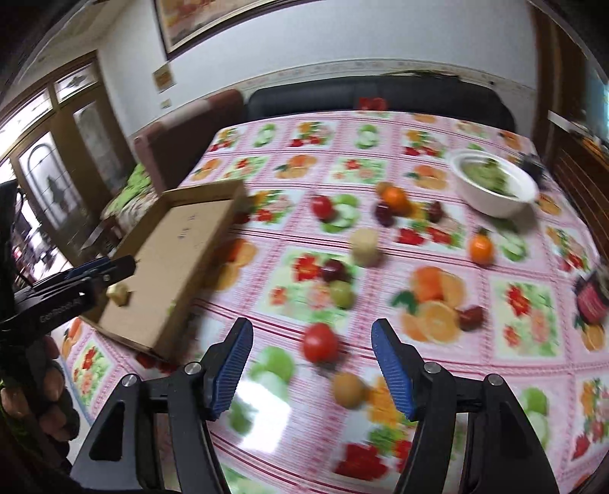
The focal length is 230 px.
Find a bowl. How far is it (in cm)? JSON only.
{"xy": [495, 198], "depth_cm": 21.3}
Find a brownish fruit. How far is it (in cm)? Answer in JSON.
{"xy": [348, 388], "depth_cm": 15.0}
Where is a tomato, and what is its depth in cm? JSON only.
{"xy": [321, 342], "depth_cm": 17.1}
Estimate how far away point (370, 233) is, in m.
0.235
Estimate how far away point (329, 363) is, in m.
0.184
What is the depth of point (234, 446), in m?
0.138
